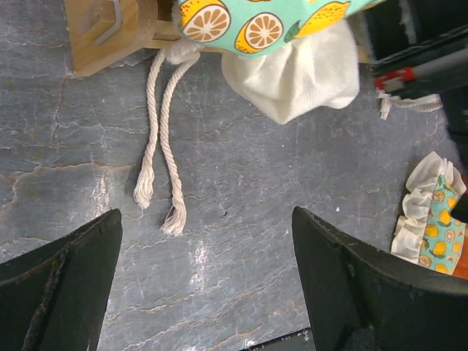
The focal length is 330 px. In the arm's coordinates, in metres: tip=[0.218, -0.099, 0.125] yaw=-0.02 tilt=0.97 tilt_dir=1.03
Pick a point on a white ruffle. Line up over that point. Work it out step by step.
White ruffle: pixel (297, 74)
Going straight down, the gripper lands at: (114, 192)
Error right in the image ≈ 0.042 m
Error up in the image ≈ 0.067 m
Image right, in the arm's axes = (cos(yaw), sin(yaw)) = (cos(-0.02), sin(-0.02)) = (1.000, -0.020)
Image up, in the arm's axes = (-sin(yaw), cos(yaw)) = (0.020, 1.000)
Move = error right × image right + error up × image up = 0.042 × (1.000, -0.020) + 0.067 × (0.020, 1.000) = (0.043, 0.066) m
Target = tip + move = (0.218, -0.099) + (0.043, 0.066) = (0.261, -0.033) m
Distance to move = √(0.043² + 0.066²) = 0.079 m
Lined up before the move (within 0.02 m)? 0.079 ≥ 0.02, so no
